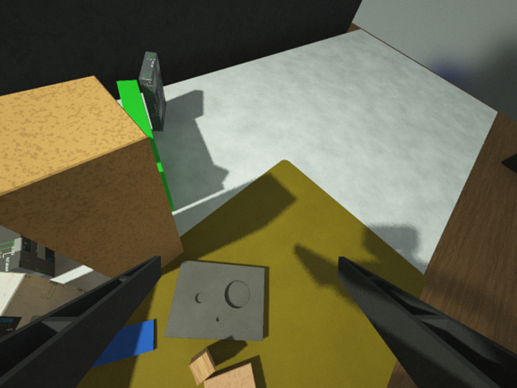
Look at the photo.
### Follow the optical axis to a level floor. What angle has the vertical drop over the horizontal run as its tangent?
57°

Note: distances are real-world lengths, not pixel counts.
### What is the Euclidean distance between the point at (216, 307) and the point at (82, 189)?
0.226m

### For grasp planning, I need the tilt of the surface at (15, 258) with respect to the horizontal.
0°

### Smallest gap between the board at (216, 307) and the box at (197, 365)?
0.009m

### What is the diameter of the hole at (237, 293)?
0.035m

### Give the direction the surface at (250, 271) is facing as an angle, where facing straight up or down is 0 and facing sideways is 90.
0°

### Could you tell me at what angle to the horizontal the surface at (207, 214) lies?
2°

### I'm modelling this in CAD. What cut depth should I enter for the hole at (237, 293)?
0.008m

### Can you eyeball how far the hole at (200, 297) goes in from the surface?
0.004m

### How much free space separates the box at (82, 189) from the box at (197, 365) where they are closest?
0.115m

